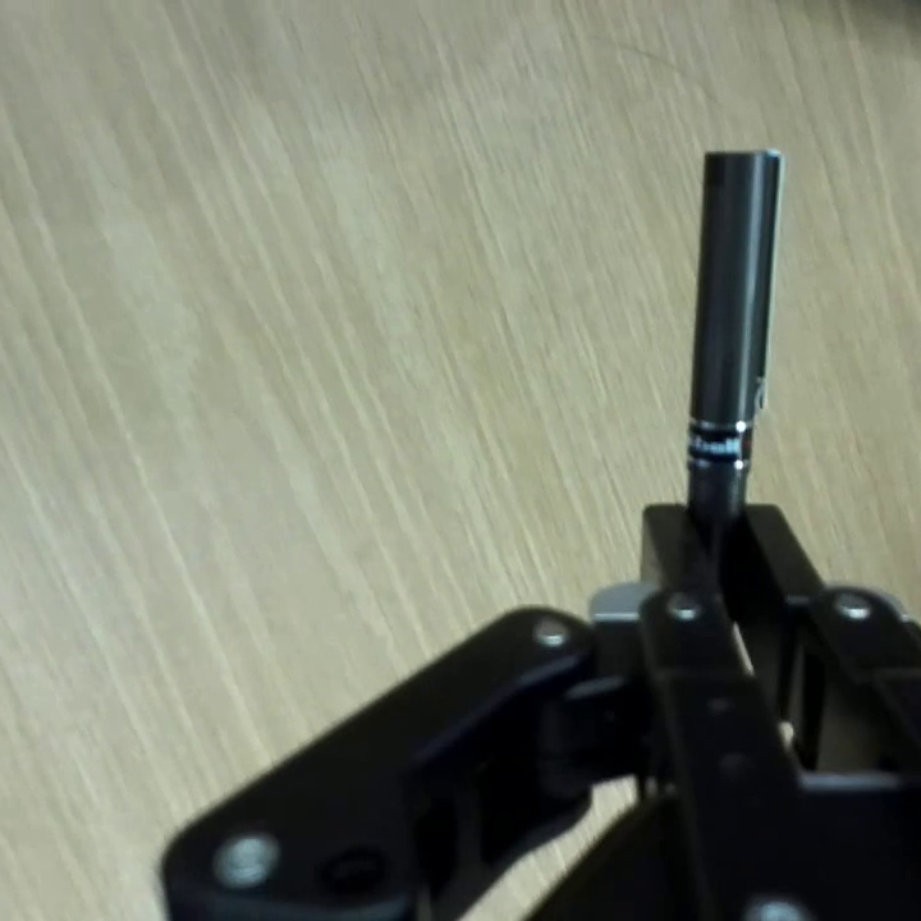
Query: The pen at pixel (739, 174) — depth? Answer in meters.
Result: 0.143
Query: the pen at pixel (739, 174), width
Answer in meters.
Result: 0.012
